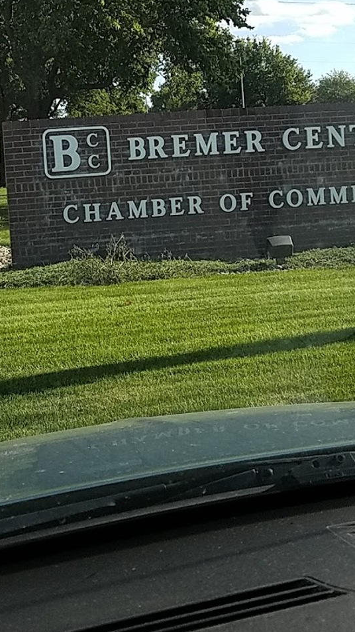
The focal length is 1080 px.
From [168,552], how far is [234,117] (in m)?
13.4

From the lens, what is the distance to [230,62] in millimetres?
31154

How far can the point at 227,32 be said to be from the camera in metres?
30.8

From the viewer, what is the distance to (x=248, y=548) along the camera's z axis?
8.09 feet

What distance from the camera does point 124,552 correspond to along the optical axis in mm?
2477

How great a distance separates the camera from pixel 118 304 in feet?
35.8

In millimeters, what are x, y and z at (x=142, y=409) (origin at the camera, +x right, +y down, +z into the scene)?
(-213, 565, 6646)

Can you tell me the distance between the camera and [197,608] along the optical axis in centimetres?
218

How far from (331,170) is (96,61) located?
14744mm

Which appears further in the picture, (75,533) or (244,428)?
(244,428)

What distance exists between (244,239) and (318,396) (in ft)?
29.2

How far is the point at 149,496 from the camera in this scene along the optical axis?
8.54 ft

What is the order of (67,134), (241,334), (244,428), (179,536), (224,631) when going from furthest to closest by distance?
1. (67,134)
2. (241,334)
3. (244,428)
4. (179,536)
5. (224,631)

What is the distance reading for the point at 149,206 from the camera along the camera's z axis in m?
15.1

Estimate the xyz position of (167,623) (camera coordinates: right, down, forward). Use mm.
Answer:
(-21, 587, 2140)

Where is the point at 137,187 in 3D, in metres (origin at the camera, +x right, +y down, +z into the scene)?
(-0.56, -1.81, 15.08)

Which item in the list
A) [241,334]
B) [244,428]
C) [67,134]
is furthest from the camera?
[67,134]

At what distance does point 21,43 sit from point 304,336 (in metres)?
20.6

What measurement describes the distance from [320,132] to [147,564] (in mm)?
13960

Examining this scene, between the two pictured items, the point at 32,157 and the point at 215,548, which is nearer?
the point at 215,548

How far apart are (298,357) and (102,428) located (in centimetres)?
437

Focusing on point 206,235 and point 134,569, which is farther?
point 206,235

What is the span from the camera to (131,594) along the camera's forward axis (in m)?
2.26
